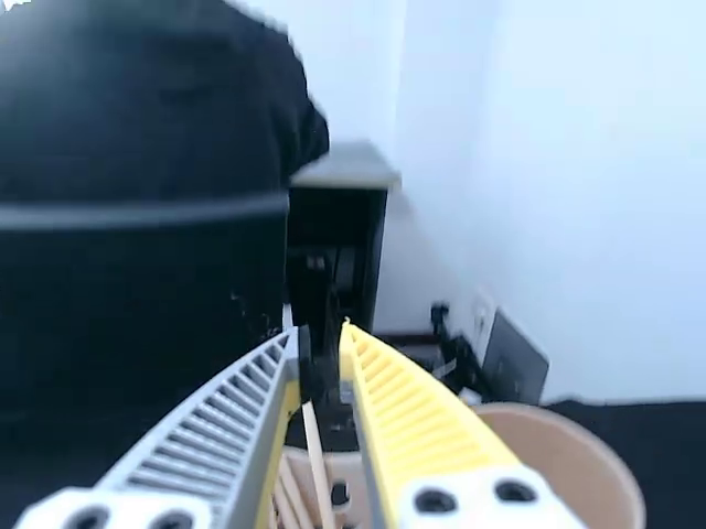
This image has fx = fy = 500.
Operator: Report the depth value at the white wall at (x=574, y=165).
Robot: 1.058 meters
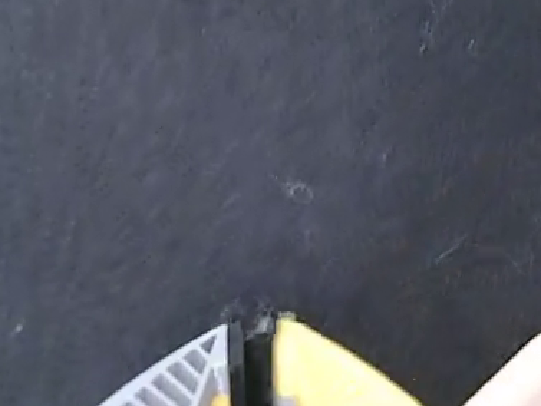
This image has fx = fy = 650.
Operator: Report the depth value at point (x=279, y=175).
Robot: 0.126 meters
